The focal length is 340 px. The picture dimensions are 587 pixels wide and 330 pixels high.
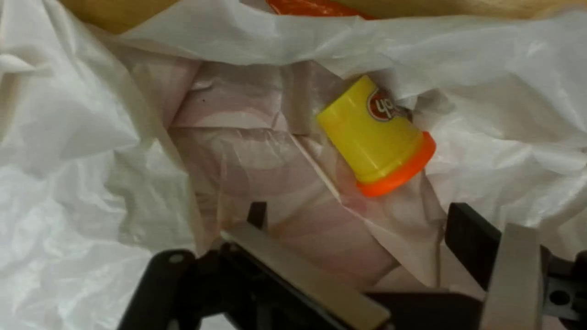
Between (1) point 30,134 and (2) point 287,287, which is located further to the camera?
(1) point 30,134

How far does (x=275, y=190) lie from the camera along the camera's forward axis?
0.771ft

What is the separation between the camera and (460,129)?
0.644 feet

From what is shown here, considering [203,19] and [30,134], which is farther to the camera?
[203,19]

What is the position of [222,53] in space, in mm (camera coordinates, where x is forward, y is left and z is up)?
(163, 35, 55)

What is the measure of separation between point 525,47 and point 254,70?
0.128 metres

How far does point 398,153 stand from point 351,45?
6.1 centimetres

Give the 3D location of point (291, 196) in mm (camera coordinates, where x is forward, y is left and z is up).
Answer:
(237, 2, -21)

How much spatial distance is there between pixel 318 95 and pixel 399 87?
4.6cm

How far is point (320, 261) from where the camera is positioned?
26.8 centimetres

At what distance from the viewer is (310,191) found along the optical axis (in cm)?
23.2

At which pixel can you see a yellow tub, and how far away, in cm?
(373, 133), 17.8 cm

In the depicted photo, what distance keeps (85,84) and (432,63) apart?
0.474 ft

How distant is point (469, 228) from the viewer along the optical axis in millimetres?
143

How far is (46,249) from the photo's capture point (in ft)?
0.481

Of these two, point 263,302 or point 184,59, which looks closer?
point 263,302

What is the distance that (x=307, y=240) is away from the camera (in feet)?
0.847

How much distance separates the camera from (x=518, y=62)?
12.6 centimetres
